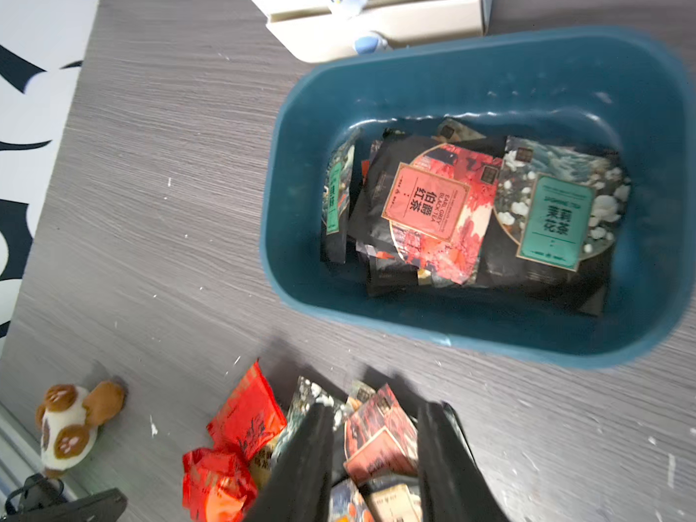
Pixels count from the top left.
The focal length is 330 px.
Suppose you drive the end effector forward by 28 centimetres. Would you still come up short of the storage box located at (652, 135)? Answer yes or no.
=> No
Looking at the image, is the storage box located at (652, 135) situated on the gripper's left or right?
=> Right
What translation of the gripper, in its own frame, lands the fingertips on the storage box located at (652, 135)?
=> Right: 15.0 centimetres, then up: 4.8 centimetres, then forward: 12.8 centimetres
